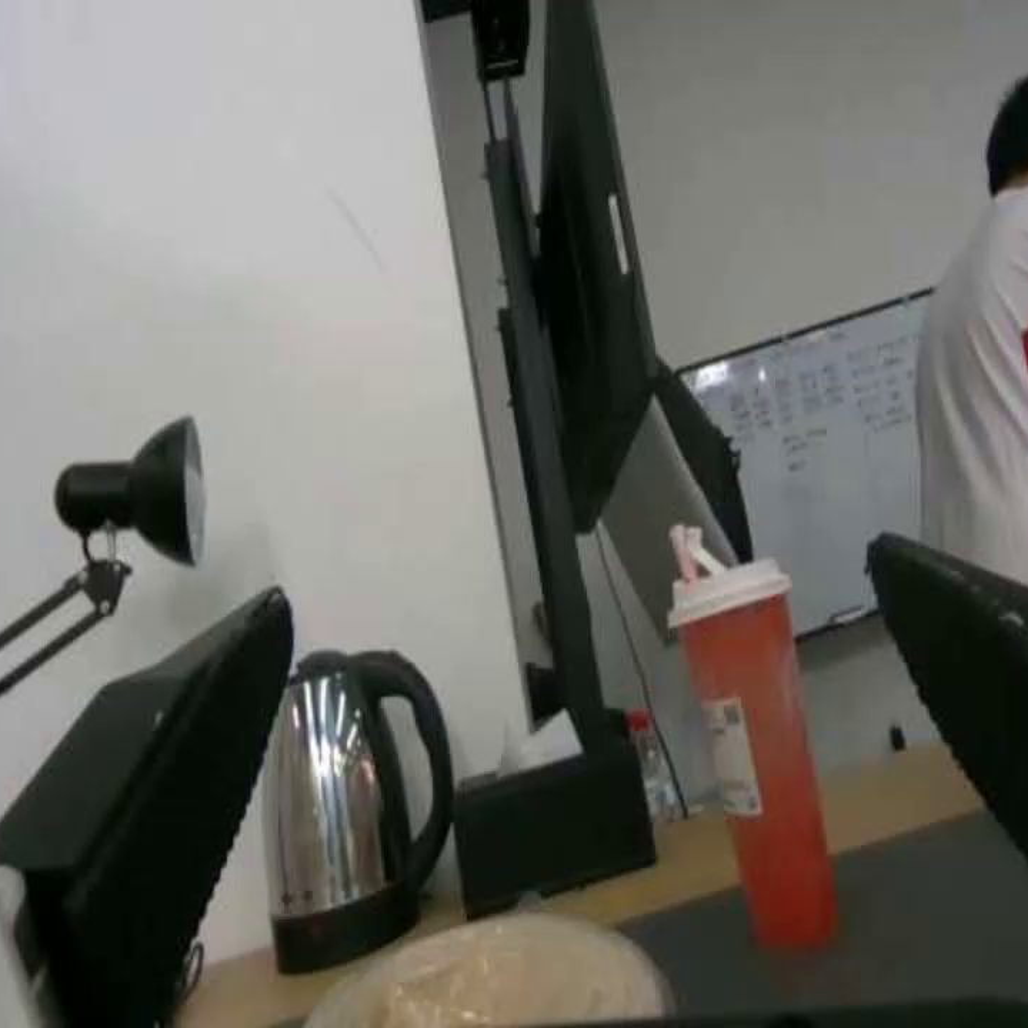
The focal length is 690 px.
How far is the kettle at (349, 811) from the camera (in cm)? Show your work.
True size ~ 20.0 cm
Edge pixels: (263, 814), (451, 809)
Size in pixels = sqrt((451 - 263)**2 + (814 - 809)**2) = 188 px
Distance from the camera = focal length * true size / size in pixels = 690 * 20.0 / 188 = 73.4 cm
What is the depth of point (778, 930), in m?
0.461
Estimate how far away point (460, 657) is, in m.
0.883
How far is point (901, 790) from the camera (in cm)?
69.8
